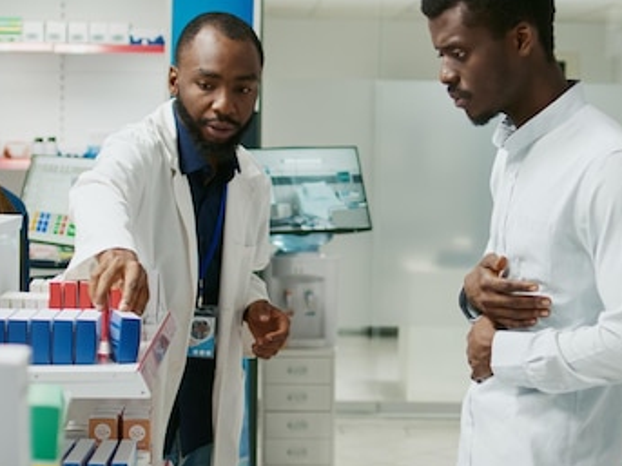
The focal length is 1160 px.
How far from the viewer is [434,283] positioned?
719cm

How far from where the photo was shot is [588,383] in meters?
1.83

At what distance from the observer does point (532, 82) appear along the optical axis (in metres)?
1.97

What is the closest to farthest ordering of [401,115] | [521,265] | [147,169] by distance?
[521,265], [147,169], [401,115]

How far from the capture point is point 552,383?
186 centimetres

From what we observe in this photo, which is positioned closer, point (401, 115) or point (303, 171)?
point (303, 171)

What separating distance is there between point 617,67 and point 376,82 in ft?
5.19

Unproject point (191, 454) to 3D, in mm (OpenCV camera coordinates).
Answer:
(-273, 504, 2649)

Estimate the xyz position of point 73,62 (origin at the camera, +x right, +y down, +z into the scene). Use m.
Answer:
(-1.55, -1.12, 7.54)

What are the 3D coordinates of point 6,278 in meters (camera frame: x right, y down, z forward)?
(-0.57, 0.08, 2.16)

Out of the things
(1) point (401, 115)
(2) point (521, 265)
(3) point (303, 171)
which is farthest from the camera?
(1) point (401, 115)

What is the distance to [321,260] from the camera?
16.7 ft

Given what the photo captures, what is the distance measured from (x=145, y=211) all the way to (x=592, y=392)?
1043 mm

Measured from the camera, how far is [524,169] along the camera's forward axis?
6.53 feet

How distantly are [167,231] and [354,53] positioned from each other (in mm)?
5127

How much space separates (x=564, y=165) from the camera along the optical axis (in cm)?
189

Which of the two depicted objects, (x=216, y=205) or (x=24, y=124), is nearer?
(x=216, y=205)

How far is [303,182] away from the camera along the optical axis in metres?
5.33

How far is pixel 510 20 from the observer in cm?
192

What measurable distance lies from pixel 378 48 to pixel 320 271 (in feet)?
8.70

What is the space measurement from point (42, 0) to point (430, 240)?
9.61ft

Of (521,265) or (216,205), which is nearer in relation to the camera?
(521,265)

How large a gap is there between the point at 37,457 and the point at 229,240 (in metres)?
1.41
